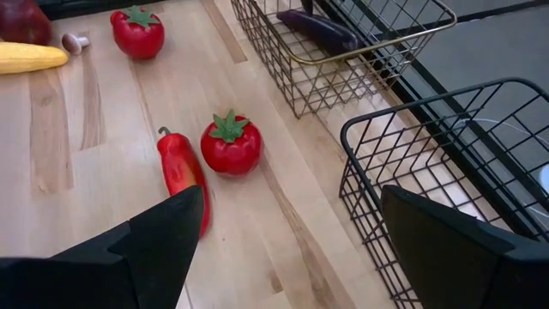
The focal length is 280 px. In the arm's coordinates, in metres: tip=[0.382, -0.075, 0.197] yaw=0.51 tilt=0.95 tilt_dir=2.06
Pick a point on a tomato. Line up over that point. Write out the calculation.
Tomato: at (232, 143)
Spot straight below the gripper: (275, 284)
Offset right in the picture: about -0.048 m
Offset up in the picture: about 0.122 m
Picture right, in the arm's axes = (cos(yaw), sin(yaw)) = (cos(0.51), sin(0.51)) = (0.873, 0.488)
Picture up, in the arm's axes = (-sin(yaw), cos(yaw)) = (-0.488, 0.873)
Move = offset right * picture right + offset up * picture up = -0.048 * (0.873, 0.488) + 0.122 * (-0.488, 0.873) = (-0.101, 0.083) m
Target = tip + move = (0.382, -0.075) + (-0.101, 0.083) = (0.281, 0.008) m
Distance to move = sqrt((-0.101)^2 + 0.083^2) = 0.131 m
Lined up before the move (within 0.02 m)? 0.131 >= 0.02, so no
